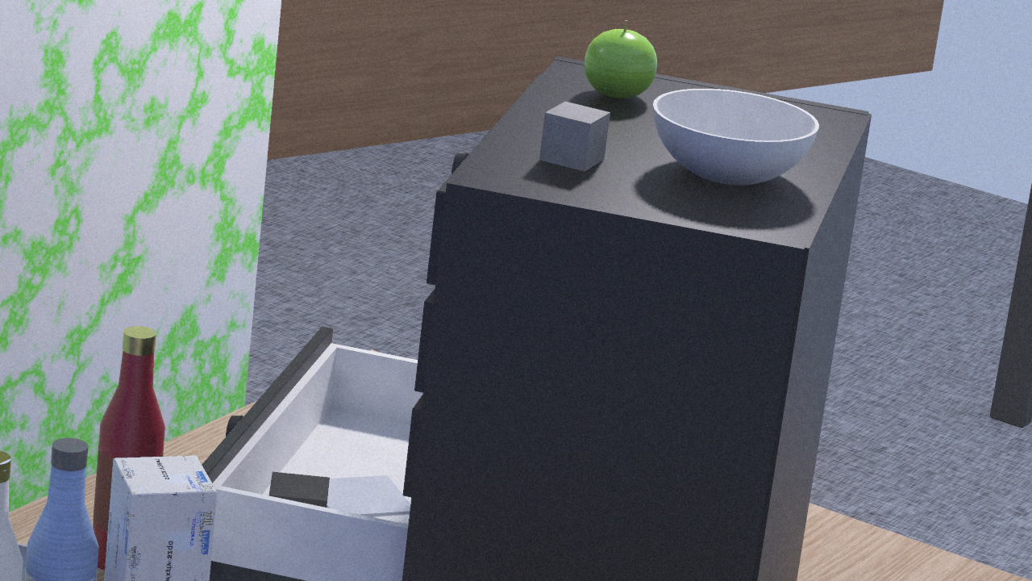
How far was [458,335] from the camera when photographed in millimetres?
2594

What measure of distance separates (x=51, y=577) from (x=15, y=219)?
649 mm

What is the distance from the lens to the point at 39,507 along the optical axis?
304.9 cm

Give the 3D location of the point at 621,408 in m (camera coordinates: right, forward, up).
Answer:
(0.086, 2.581, -0.097)

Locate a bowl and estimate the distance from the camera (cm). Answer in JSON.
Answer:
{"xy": [733, 134], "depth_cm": 270.6}

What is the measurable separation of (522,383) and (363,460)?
40.9 cm

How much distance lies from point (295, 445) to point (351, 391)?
12.2 cm

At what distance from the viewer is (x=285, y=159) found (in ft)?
22.713

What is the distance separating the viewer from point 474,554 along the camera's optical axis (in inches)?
104.52

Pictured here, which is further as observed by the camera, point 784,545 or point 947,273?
point 947,273

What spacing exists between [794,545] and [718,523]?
35.1cm

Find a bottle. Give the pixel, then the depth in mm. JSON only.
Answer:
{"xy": [64, 521], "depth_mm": 2634}

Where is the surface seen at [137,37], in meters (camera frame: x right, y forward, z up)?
(-0.395, 3.286, 0.264)

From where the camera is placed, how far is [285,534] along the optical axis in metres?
2.712

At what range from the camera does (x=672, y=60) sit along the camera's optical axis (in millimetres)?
7586

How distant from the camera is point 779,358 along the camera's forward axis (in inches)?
99.83

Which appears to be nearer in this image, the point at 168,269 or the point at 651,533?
the point at 651,533

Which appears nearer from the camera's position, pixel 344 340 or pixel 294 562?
pixel 294 562

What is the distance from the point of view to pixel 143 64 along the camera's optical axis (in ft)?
10.858
